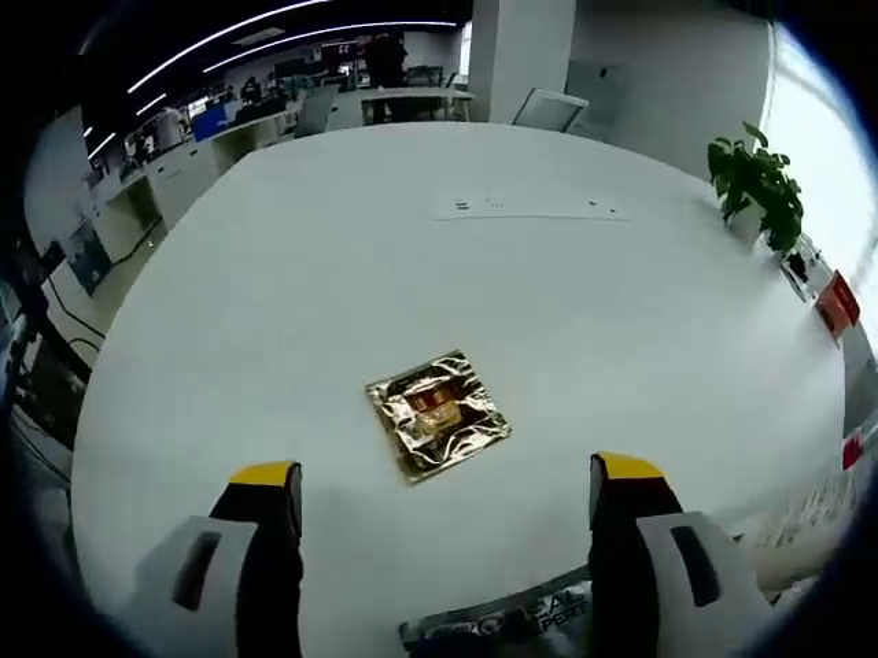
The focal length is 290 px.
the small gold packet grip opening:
61 millimeters
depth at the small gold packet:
158 millimeters
